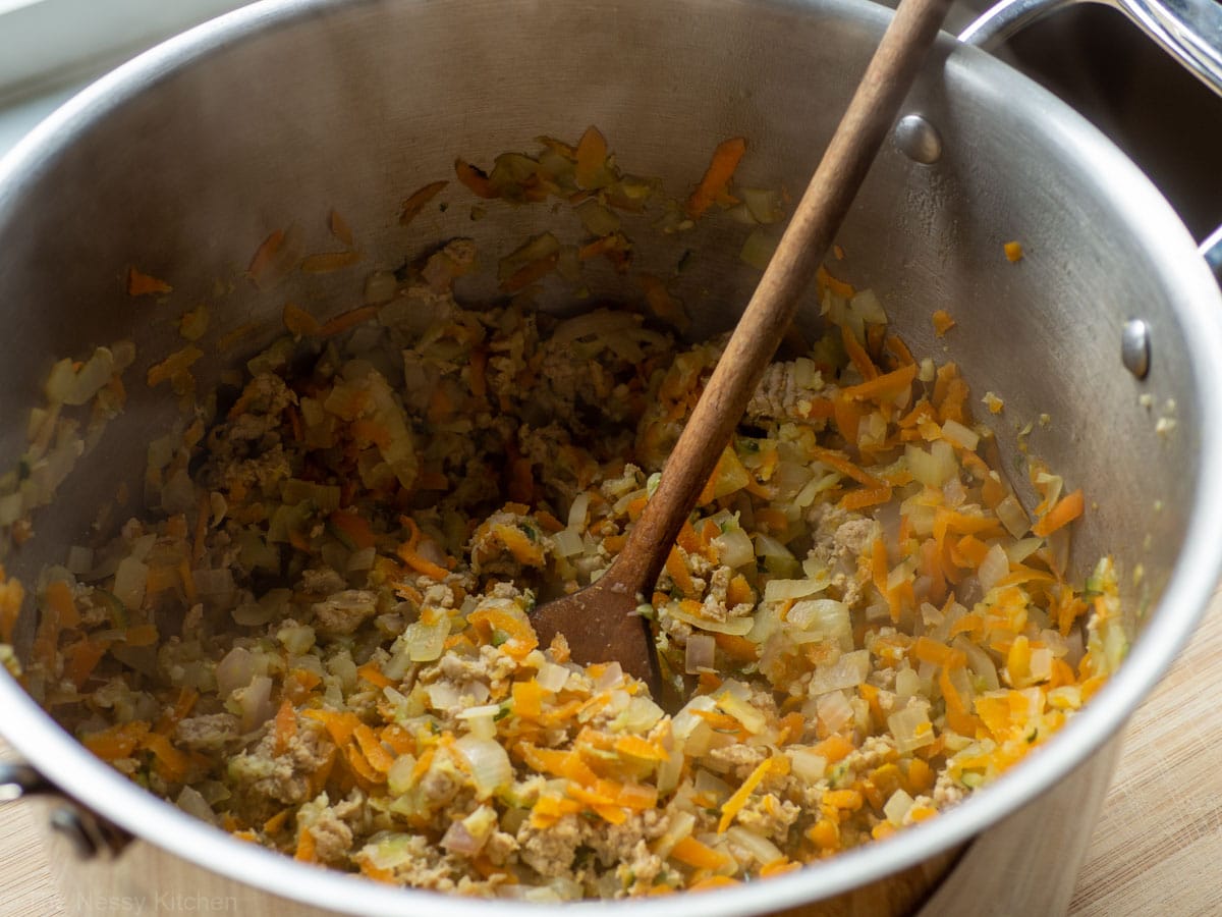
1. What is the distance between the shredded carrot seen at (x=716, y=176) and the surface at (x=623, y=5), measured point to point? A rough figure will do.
4 centimeters
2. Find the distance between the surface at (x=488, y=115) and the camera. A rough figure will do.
39 centimeters
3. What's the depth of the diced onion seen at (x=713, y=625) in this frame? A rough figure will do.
38 centimeters
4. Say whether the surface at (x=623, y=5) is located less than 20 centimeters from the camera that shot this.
no
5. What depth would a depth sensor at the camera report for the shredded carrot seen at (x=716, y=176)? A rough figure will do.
40 centimeters
